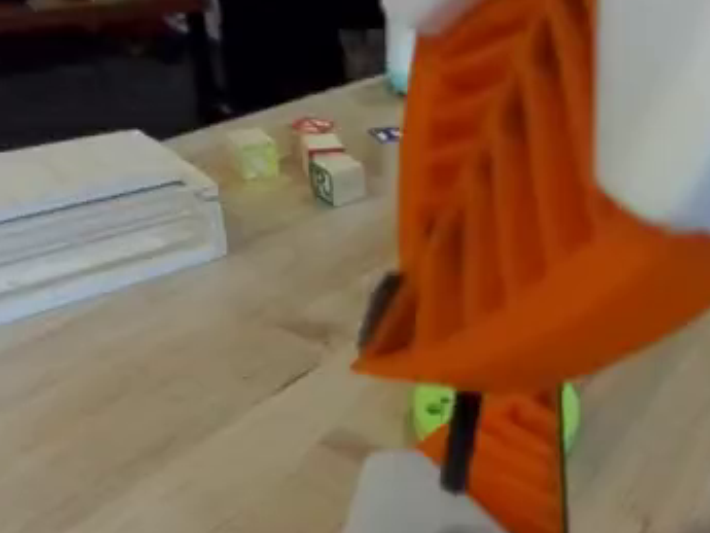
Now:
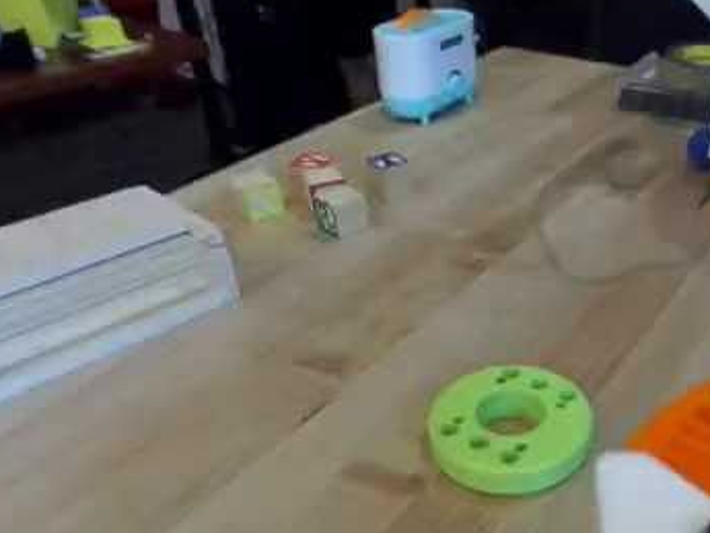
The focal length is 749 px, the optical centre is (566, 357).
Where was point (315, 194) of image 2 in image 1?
[313, 159]
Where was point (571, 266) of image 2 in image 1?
hidden
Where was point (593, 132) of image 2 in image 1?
hidden
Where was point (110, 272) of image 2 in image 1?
[96, 214]
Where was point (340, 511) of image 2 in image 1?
[317, 480]
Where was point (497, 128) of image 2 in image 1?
hidden
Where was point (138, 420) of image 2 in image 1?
[114, 368]
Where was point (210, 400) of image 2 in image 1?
[190, 355]
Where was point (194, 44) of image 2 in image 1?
out of view
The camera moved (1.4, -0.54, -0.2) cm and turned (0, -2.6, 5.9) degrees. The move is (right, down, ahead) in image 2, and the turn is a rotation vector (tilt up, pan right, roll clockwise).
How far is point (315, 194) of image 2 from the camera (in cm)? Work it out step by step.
Match in image 1: (313, 159)
Lens distortion: small
Without the rotation = (313, 159) rotated by (0, 2.6, -5.9) degrees = (332, 187)
Disparity in x = 332 - 315 = 17 px
Pixels from centre = 332 - 566 = -234 px
Depth = (focal length * move right - pixels from centre * move ahead) / disparity = (749 * 1.4 - (-234) * (-0.2)) / 17 = (1048.6 - 46.8) / 17 = 1001.8 / 17 = 58.9 cm
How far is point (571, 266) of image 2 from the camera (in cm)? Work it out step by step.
Match in image 1: hidden, so can't triangulate
Depth ~ 57.4 cm
